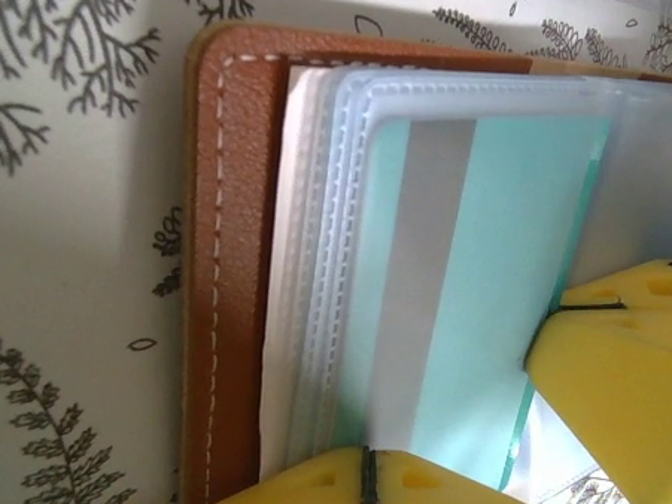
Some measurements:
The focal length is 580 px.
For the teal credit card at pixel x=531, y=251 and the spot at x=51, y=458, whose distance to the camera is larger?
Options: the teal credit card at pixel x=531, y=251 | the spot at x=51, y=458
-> the teal credit card at pixel x=531, y=251
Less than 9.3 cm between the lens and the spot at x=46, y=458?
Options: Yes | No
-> Yes
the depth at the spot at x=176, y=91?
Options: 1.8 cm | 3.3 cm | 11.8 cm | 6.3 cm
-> 6.3 cm
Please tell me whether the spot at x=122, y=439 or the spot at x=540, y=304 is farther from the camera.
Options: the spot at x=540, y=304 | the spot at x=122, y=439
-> the spot at x=540, y=304
